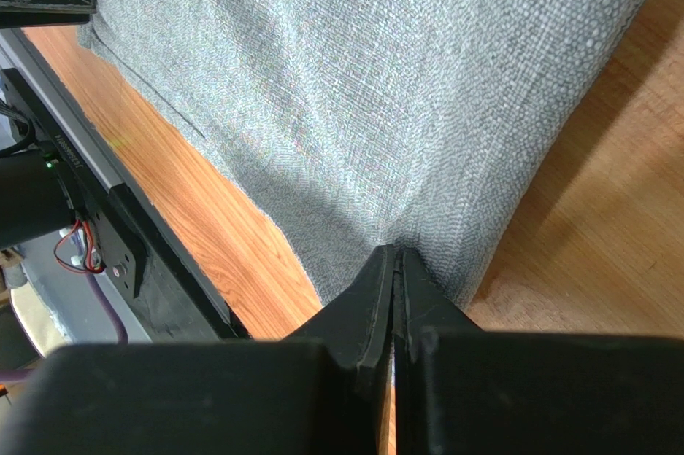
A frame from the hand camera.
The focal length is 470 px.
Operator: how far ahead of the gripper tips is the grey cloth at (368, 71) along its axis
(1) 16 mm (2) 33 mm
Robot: 2
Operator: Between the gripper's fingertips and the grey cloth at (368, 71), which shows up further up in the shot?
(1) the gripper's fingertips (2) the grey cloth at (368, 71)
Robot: 2
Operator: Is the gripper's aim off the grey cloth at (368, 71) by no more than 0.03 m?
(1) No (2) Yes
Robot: 1
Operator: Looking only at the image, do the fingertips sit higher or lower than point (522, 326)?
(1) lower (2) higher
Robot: 2
